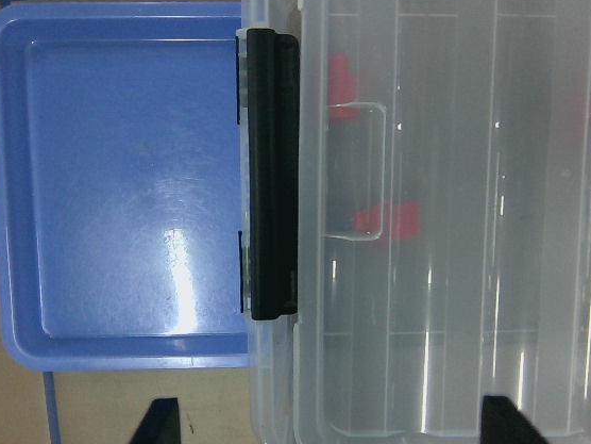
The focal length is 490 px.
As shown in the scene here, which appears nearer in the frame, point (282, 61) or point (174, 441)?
point (174, 441)

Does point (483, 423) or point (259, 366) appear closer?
point (483, 423)

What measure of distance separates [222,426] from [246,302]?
0.231 meters

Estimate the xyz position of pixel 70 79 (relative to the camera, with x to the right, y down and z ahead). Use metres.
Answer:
(-0.205, -0.130, 0.451)

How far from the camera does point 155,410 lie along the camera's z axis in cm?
13.4

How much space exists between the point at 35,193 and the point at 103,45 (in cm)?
15.0

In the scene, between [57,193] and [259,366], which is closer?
[259,366]

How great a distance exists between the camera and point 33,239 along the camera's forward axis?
0.458 m

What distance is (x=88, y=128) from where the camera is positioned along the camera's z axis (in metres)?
0.455

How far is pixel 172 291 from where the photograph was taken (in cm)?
47.0

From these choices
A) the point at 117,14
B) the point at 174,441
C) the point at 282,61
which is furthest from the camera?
the point at 117,14

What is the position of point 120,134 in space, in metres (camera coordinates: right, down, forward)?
(-0.162, -0.081, 0.456)

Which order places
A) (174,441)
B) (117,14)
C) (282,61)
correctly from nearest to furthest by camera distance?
(174,441), (282,61), (117,14)

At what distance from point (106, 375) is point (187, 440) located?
0.334ft

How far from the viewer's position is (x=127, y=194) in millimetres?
461

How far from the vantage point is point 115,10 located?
1.382 ft

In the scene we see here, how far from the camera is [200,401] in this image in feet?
1.580

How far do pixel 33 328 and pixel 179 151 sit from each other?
214 millimetres

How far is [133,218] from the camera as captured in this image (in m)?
0.463

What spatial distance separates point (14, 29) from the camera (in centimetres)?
42.6

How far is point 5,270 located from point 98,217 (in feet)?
0.297

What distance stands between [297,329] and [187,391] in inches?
8.84

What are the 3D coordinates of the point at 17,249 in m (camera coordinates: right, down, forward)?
(-0.251, 0.025, 0.444)
